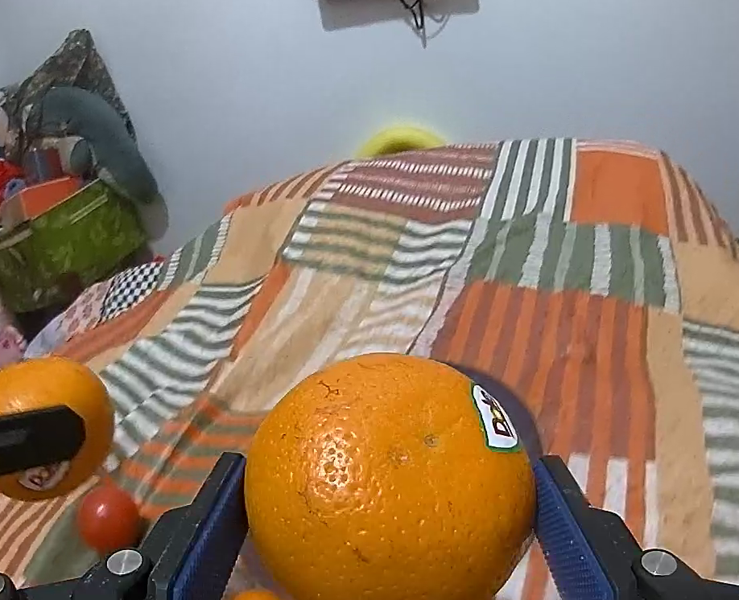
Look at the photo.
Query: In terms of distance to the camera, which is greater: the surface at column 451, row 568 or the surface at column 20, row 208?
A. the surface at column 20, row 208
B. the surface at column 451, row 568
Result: A.
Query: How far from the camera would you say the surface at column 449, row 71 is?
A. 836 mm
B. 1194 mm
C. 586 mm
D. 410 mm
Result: B.
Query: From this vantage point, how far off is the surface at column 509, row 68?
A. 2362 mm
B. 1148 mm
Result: B.
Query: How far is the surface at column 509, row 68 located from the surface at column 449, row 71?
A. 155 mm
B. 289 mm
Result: A.
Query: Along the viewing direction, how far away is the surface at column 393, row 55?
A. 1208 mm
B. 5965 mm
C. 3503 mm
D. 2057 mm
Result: A.
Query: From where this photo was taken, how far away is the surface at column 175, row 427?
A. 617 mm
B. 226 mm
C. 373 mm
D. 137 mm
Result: C.
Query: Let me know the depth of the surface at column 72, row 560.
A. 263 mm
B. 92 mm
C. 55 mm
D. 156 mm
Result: A.
